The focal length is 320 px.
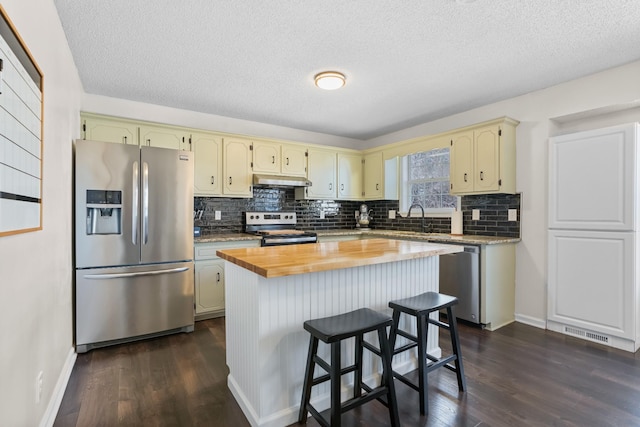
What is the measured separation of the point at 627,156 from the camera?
264 centimetres

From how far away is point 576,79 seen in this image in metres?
2.99

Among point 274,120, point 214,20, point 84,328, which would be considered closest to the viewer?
point 214,20

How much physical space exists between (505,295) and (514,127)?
5.76 ft

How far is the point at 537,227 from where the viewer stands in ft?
10.7

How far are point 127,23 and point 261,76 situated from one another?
42.7 inches

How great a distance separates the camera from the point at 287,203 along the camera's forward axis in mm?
4621

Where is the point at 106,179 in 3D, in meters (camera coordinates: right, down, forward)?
(-1.80, -0.29, 2.72)

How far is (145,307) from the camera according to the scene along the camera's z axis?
289 cm

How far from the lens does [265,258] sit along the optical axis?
1824 mm

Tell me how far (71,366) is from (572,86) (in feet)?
15.8

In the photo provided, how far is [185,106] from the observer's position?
12.3 feet

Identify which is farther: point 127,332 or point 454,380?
point 127,332

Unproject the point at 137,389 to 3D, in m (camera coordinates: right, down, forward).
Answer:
(-1.18, 1.14, 2.10)

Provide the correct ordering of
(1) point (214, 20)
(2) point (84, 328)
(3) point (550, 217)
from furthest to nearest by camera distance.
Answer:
1. (3) point (550, 217)
2. (2) point (84, 328)
3. (1) point (214, 20)

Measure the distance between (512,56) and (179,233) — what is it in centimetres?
323

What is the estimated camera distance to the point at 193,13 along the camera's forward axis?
6.64 feet

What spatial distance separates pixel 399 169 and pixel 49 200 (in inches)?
156

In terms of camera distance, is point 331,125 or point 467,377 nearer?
point 467,377

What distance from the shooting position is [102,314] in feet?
8.89

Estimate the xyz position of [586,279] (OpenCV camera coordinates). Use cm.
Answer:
(238, 59, 290)

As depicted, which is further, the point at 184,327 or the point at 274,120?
the point at 274,120

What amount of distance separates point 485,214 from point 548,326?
4.14ft
